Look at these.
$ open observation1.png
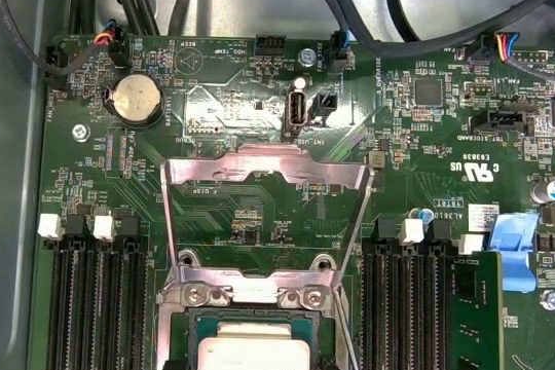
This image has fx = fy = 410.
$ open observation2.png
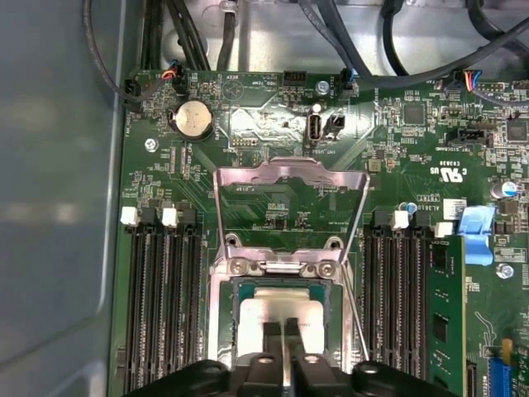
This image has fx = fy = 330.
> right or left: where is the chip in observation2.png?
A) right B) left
A) right
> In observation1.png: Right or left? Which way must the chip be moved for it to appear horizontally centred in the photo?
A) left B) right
A) left
